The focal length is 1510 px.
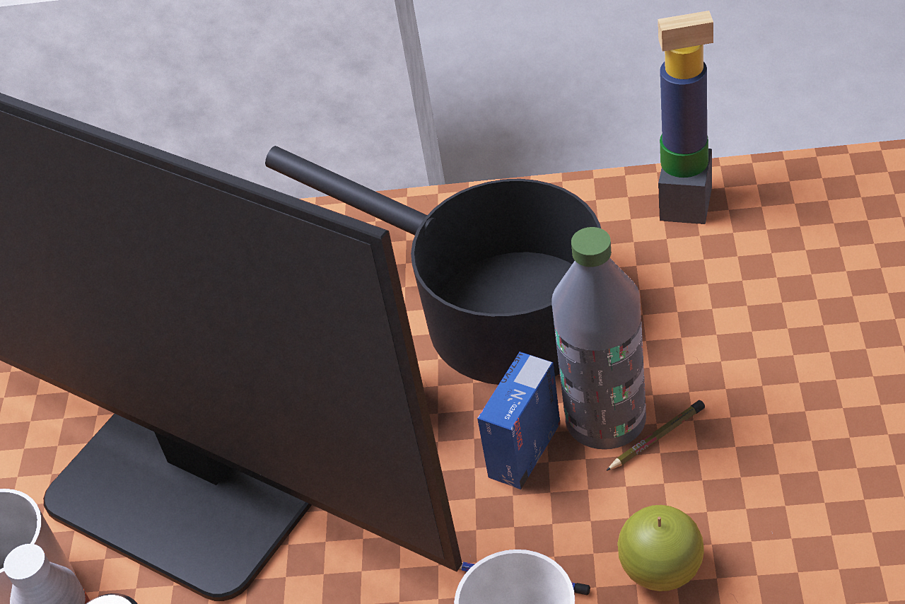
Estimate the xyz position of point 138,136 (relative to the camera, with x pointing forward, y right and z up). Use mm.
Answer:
(2423, -505, 267)

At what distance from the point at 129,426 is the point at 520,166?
65.12 inches

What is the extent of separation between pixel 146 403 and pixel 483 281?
1.175 feet

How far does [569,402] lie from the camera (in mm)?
1260

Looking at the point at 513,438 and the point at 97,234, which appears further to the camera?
the point at 513,438

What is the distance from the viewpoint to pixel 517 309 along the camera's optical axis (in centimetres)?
139.8

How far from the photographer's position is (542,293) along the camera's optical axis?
4.620 ft

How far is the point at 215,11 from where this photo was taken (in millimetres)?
2246

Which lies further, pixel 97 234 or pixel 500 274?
pixel 500 274

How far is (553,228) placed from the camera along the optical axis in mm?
1411

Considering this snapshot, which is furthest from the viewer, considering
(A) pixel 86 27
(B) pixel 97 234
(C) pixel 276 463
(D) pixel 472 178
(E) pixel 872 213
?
(D) pixel 472 178

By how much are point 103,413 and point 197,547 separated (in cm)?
19.6

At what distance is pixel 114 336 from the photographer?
1.17 metres

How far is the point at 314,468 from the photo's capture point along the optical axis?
1139 mm

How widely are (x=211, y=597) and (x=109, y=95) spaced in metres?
1.32

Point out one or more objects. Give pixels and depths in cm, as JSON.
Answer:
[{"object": "block", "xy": [686, 30], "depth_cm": 131.1}, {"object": "cylinder", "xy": [684, 112], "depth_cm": 136.3}]

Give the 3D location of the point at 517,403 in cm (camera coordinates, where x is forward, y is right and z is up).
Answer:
(122.1, 5.3, -8.2)

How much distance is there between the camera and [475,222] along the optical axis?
55.59 inches
